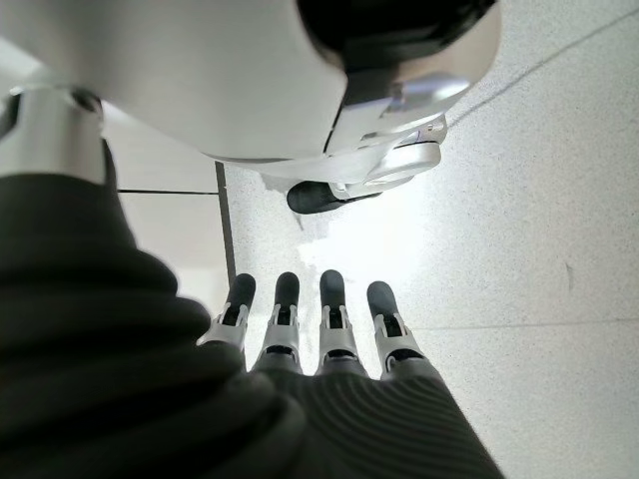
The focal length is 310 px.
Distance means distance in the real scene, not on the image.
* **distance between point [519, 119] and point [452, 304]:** 36.2 cm.
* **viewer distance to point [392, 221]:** 60.9 cm.
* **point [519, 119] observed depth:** 58.2 cm.
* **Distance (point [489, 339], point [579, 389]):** 18.5 cm.
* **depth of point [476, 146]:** 59.1 cm.
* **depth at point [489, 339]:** 61.5 cm.
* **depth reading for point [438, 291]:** 61.5 cm.
